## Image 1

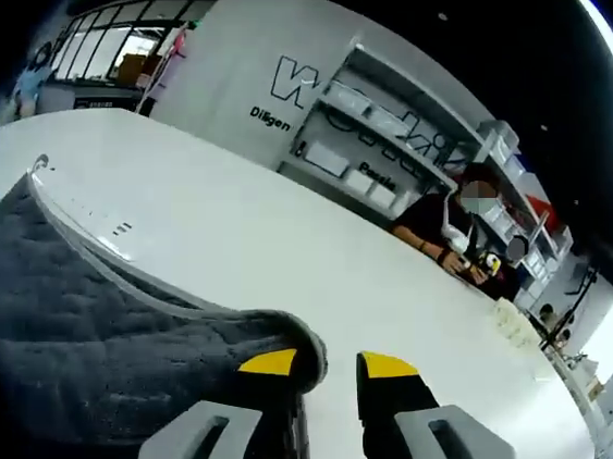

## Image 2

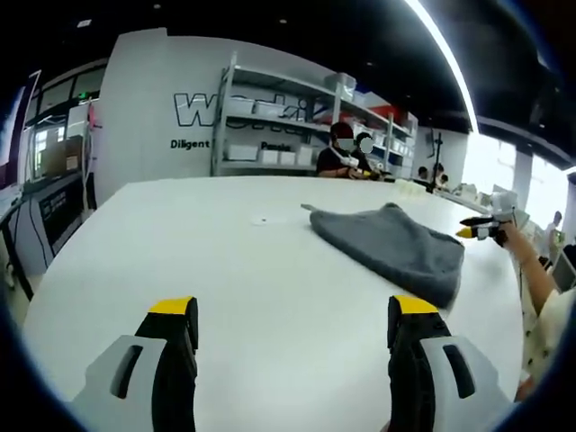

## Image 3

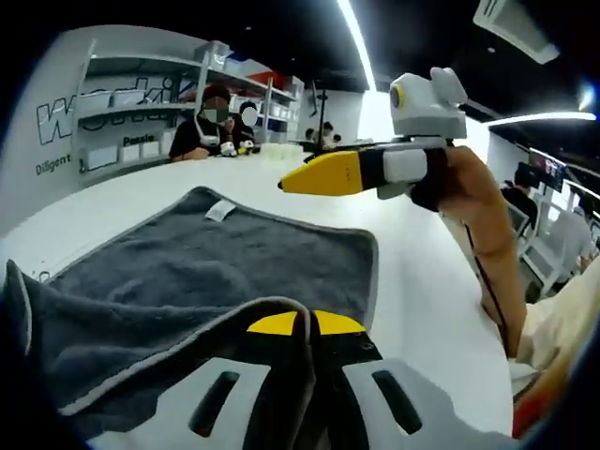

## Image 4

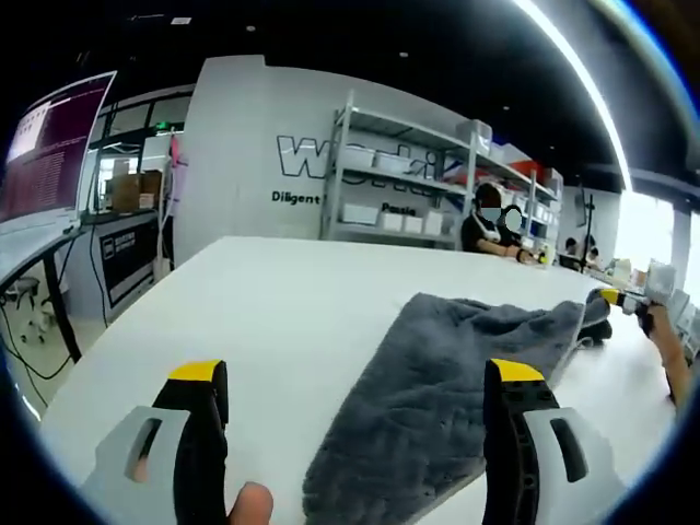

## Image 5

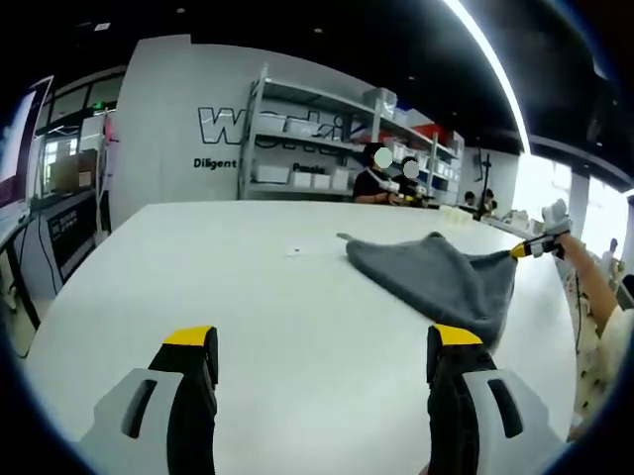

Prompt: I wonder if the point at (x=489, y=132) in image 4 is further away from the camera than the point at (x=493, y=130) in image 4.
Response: Nope

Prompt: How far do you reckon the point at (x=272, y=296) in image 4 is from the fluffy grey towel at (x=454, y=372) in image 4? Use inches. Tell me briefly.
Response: Roughly 11.8 inches.

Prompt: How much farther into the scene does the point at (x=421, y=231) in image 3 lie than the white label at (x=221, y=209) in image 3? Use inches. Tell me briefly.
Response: Depth difference is 2.3 inches.

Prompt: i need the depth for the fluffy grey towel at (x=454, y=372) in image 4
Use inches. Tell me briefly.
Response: Roughly 7.4 inches from the viewpoint.

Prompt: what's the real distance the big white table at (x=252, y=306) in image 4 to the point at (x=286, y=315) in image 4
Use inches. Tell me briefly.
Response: 2.3 inches

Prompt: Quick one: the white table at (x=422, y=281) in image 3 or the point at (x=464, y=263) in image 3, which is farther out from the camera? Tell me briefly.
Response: The point at (x=464, y=263) in image 3 is further away.

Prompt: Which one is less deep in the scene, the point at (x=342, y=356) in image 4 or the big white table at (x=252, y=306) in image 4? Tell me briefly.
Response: The point at (x=342, y=356) in image 4 is nearer the lens.

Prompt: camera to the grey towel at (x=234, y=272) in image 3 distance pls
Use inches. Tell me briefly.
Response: It's roughly 7.6 inches from the lens.

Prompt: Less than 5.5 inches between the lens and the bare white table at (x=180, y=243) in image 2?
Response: Nope

